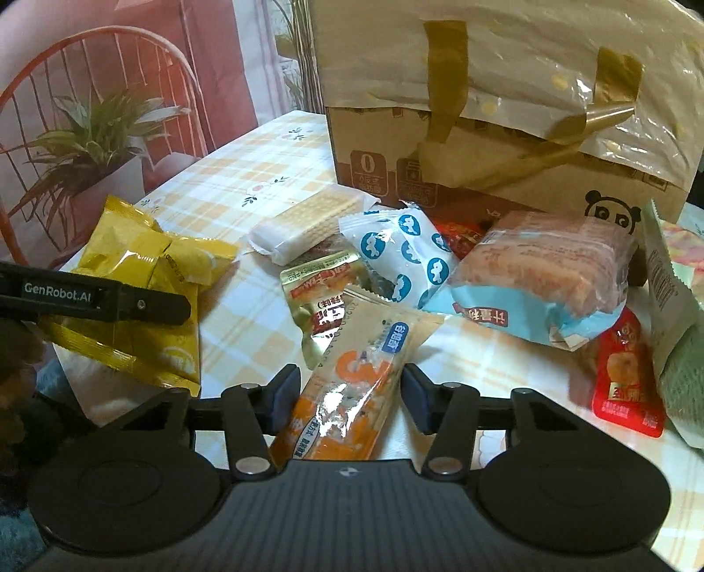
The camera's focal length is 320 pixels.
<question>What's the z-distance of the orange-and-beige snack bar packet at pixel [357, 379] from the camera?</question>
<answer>around 0.130 meters</answer>
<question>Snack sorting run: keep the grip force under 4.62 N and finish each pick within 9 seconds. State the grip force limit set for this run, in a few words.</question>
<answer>4.62 N</answer>
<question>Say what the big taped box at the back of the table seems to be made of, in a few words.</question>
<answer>Brown cardboard</answer>
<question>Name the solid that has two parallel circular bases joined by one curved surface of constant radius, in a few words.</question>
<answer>A cylinder</answer>
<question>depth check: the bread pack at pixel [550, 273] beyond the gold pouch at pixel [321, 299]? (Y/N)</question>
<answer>N</answer>
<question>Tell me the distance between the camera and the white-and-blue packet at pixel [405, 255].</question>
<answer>around 0.187 meters</answer>
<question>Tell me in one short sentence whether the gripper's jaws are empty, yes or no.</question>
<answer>No, a packet is between the jaws.</answer>
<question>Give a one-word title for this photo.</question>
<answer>Snacks</answer>
